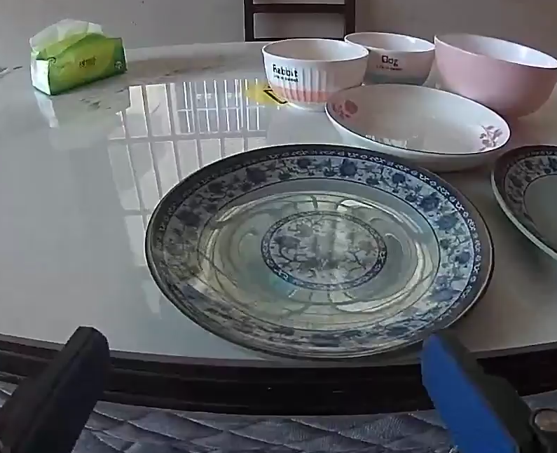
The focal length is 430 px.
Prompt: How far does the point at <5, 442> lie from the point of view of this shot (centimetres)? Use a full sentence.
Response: From where the picture was taken, the point at <5, 442> is about 5.4 centimetres away.

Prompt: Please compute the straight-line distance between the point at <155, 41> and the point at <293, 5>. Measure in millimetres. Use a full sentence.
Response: The segment joining the point at <155, 41> and the point at <293, 5> has a length of 544 millimetres.

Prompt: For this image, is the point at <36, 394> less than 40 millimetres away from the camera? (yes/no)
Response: no

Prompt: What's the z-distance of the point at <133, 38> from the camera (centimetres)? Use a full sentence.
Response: From the viewpoint of this photo, the point at <133, 38> is 148.2 centimetres away.

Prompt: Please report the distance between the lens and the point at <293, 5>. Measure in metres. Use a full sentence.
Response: The point at <293, 5> is at a depth of 1.389 metres.

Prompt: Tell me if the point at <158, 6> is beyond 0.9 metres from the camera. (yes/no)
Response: yes

